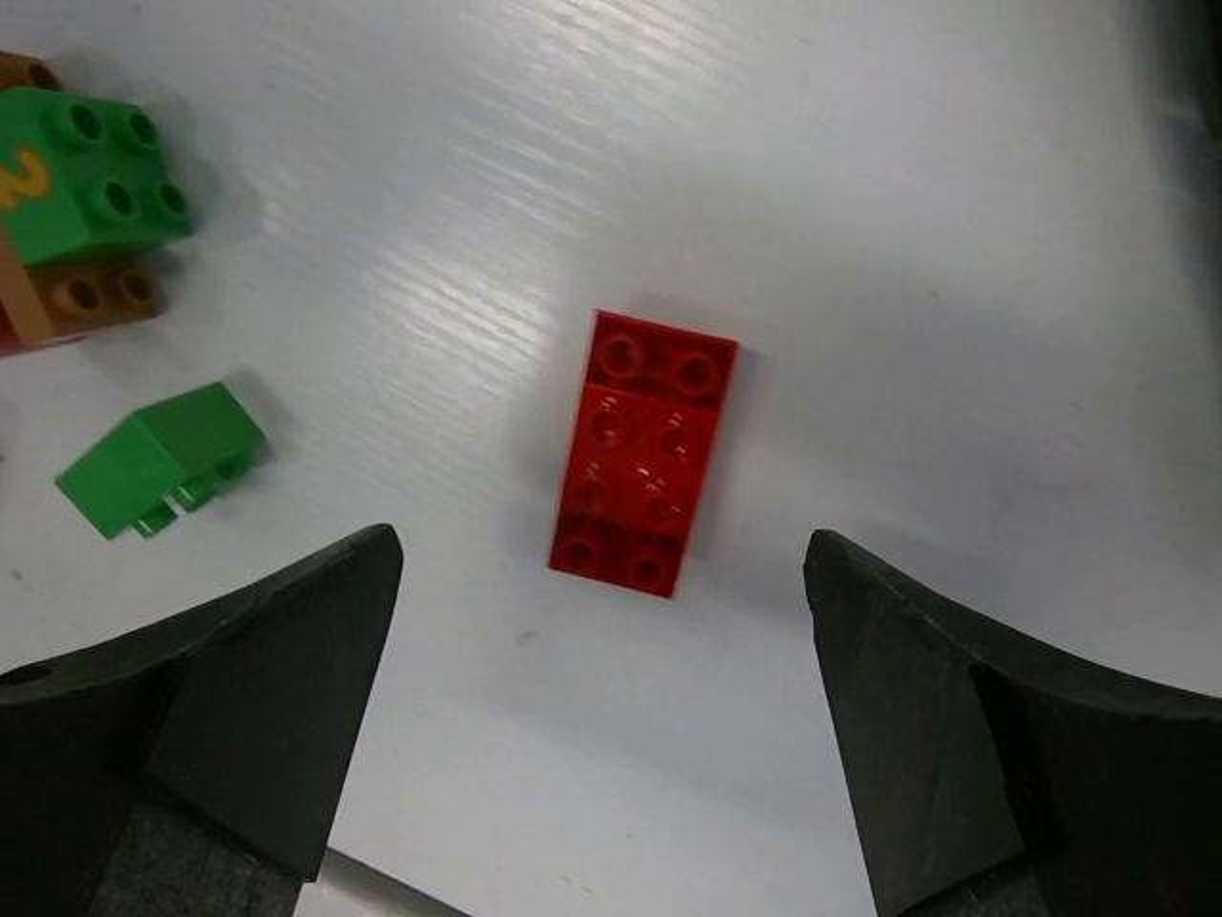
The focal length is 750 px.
If you listed the objects in the order a Hebrew reader scans a line, which comes first, the small green brick located at 157,459 or the red brick located at 642,449? Format: JSON
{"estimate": "the red brick"}
If you scanned the image starting at its left edge, which would you reach last, the small green brick located at 157,459 or the red brick located at 642,449? Format: JSON
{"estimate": "the red brick"}
